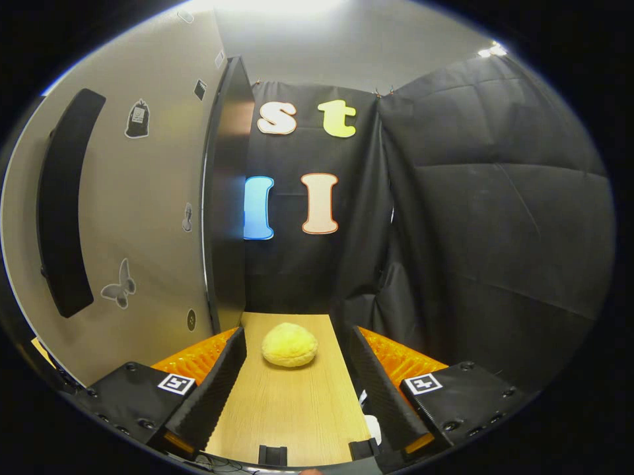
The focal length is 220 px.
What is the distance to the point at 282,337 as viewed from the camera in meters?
0.514

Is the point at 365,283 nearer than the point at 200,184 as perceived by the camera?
No

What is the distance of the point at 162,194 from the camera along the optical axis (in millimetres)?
212

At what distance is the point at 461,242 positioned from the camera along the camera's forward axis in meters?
0.527

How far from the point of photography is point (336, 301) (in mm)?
986

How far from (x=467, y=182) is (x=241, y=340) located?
689 mm

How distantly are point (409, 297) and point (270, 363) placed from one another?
0.622m

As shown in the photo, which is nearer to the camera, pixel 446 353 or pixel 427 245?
pixel 446 353

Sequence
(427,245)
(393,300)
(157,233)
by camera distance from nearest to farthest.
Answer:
(157,233)
(427,245)
(393,300)

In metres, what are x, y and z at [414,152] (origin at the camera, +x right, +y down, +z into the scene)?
(0.395, -0.386, 0.717)

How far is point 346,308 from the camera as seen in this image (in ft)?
3.224

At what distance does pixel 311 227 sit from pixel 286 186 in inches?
9.35

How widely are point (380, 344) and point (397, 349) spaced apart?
1.3 centimetres

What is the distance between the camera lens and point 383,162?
93.4 cm

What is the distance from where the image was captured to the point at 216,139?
32.2 centimetres

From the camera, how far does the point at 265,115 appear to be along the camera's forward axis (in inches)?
33.89

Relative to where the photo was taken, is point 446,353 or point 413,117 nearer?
point 446,353

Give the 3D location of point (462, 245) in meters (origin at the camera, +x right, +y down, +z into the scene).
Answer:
(0.436, 0.025, 0.521)

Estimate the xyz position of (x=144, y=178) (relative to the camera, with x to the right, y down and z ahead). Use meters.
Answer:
(-0.190, -0.077, 0.168)

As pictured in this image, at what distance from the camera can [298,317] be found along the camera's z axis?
32.00 inches

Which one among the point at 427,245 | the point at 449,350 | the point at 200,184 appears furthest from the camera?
the point at 427,245

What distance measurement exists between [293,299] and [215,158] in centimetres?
79.1

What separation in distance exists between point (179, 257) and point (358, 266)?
82.1cm
